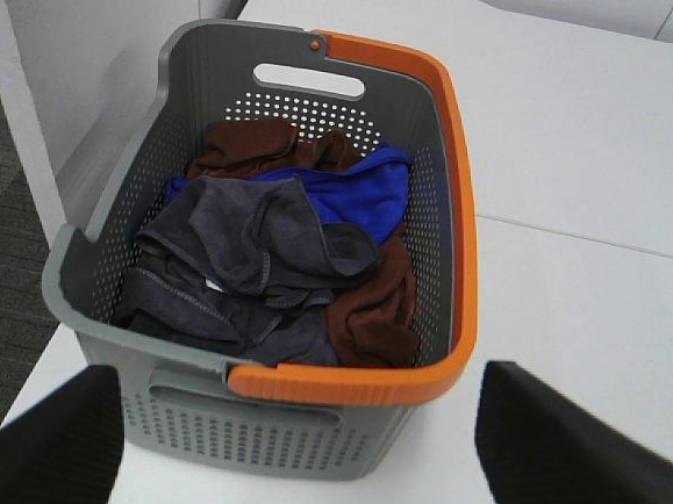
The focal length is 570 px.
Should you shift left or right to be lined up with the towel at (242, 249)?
It's left for the towel at (242, 249).

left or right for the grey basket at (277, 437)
Going by the photo, left.

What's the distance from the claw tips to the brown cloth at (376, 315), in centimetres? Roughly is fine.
Roughly 33 cm.

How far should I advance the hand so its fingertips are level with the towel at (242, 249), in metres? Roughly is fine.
Around 0.37 m forward.

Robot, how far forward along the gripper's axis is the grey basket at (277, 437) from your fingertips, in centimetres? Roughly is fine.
Roughly 22 cm.

